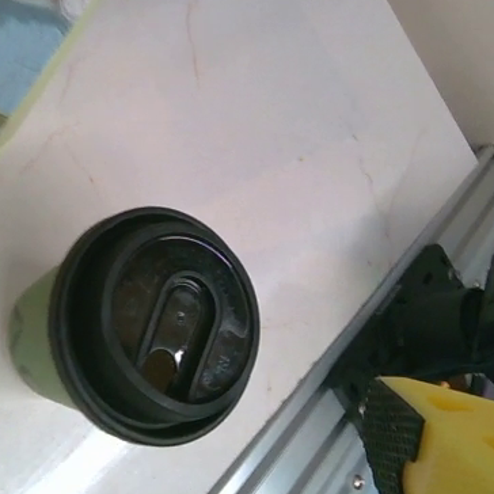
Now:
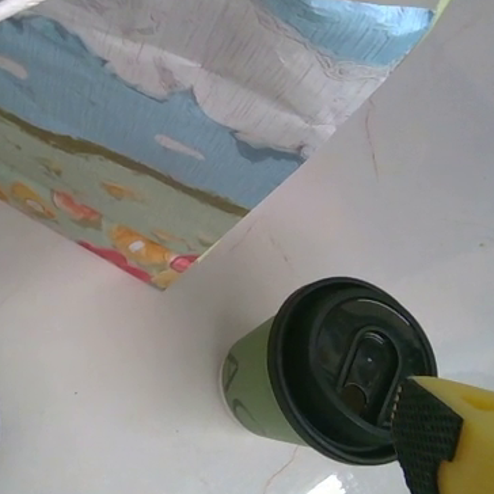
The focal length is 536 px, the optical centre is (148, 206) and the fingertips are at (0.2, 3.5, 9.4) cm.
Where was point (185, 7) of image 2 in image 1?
out of view
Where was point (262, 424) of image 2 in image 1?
[54, 397]
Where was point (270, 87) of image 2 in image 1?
out of view
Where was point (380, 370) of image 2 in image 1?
[194, 326]
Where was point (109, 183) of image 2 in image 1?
out of view
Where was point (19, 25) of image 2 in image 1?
out of view
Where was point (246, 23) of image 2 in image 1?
out of view
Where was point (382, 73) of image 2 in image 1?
out of view
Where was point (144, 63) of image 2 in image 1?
out of view
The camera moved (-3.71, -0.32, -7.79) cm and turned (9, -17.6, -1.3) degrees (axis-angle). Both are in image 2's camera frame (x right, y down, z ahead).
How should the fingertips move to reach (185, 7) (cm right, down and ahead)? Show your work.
In image 1: out of view, so can't triangulate
Depth ~ 14.6 cm
Right of the camera = (x - centre x) * depth / focal length = (185 - 148) * 14.6 / 536 = 1.0 cm
Down from the camera = (y - centre y) * depth / focal length = (7 - 206) * 14.6 / 536 = -5.4 cm
From the fingertips = (right, down, depth) - fingertips = (1.0, -5.4, 14.6) - (0.2, 3.5, 9.4) = (0.8, -8.9, 5.2) cm
Between the fingers? no
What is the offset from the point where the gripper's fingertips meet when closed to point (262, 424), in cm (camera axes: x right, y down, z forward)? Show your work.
In image 1: (54, 397)
Lens distortion: small
Without the rotation = (54, 397) rotated by (-9, 17.6, 1.3) degrees = (214, 496)
Shift in y = 496 - 424 = 72 px
Pixels from centre = 496 - 206 = 290 px
Depth = (focal length * move down - pixels from centre * move ahead) / shift = (536 * (-0.32) - 290 * (-7.79)) / 72 = (-171.52 - (-2259.1)) / 72 = 2087.58 / 72 = 29.0 cm
Right of the camera = (x - centre x) * depth / focal length = (262 - 148) * 29.0 / 536 = 6.2 cm
Down from the camera = (y - centre y) * depth / focal length = (424 - 206) * 29.0 / 536 = 11.8 cm
From the fingertips = (right, down, depth) - fingertips = (6.2, 11.8, 29.0) - (0.2, 3.5, 9.4) = (6.0, 8.3, 19.6) cm
Between the fingers? no
